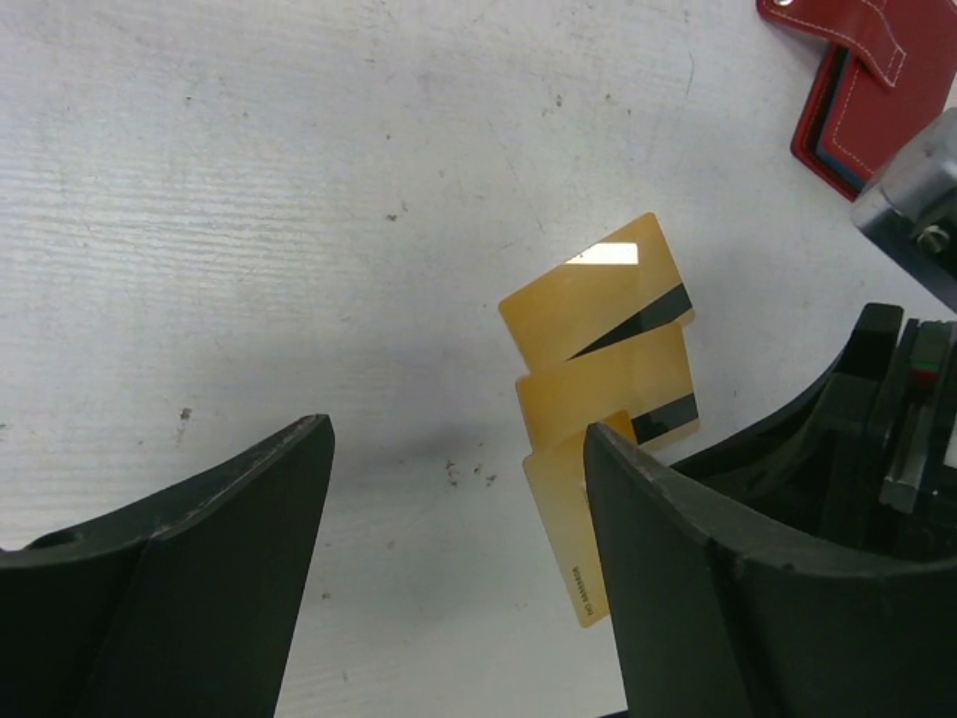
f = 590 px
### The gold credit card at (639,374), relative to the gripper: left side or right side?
For the gold credit card at (639,374), it's right.

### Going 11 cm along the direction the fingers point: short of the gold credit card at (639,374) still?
no

